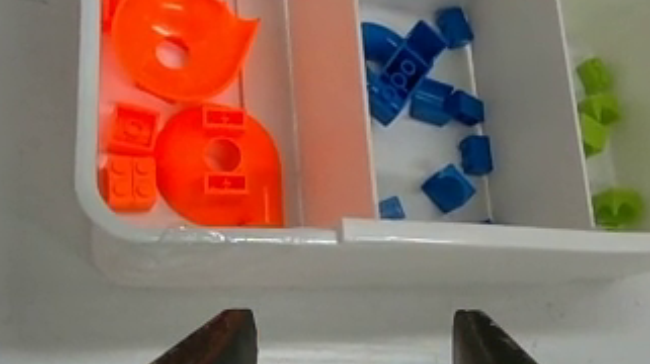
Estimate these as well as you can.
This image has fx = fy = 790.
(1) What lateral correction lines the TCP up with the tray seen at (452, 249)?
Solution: 0.023 meters right
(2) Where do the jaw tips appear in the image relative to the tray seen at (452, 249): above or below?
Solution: below
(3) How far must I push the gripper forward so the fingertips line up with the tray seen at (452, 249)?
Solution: 0.065 meters
